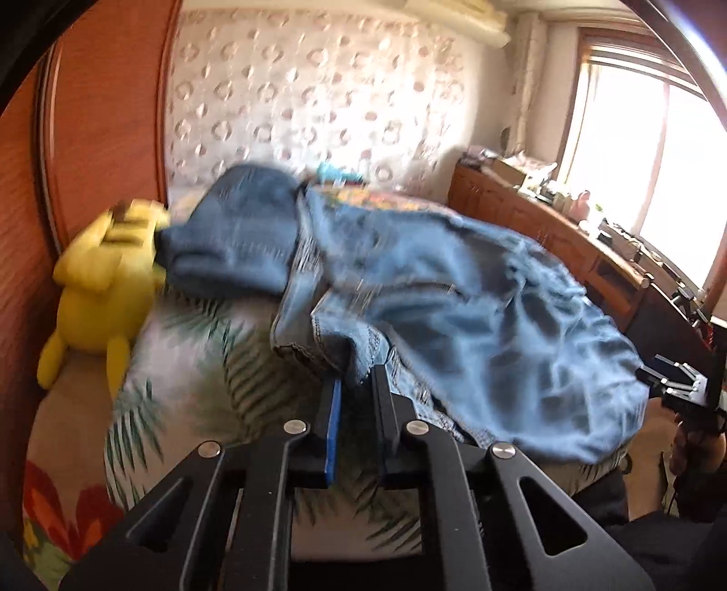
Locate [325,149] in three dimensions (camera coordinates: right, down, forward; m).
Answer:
(-0.240, -1.132, 1.794)

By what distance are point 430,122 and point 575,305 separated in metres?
2.019

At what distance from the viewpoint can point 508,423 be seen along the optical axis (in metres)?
0.175

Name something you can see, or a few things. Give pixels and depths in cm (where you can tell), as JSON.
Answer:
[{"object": "yellow plush toy", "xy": [99, 277]}, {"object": "pants", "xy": [454, 291], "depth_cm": 28.5}, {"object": "folded blue garment", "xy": [236, 237], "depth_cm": 25.5}]

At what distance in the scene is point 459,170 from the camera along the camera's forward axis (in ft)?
6.679

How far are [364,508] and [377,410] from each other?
9.3 centimetres

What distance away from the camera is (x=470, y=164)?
1913 millimetres

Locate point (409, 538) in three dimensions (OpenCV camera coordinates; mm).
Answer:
(29, 134, 119)

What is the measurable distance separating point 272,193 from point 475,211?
193.4 centimetres

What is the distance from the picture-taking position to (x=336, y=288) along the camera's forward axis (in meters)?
0.261

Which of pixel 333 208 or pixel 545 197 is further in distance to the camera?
pixel 545 197

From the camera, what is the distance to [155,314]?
0.212 m

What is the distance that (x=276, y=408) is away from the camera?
0.176 m

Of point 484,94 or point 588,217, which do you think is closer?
point 588,217

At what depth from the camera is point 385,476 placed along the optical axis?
0.213 ft

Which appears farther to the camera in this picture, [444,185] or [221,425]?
[444,185]

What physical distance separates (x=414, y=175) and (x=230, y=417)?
2.238 metres

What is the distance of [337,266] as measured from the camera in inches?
11.54
